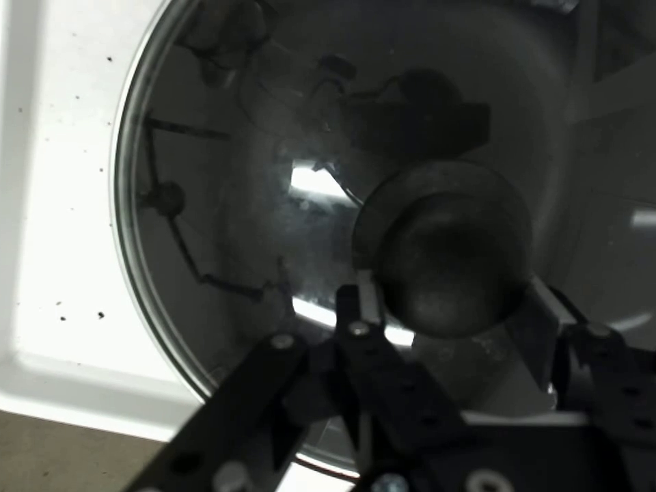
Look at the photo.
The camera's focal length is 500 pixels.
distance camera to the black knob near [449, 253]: 15.3 cm
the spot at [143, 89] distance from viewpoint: 19.8 cm
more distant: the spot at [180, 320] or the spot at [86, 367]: the spot at [86, 367]
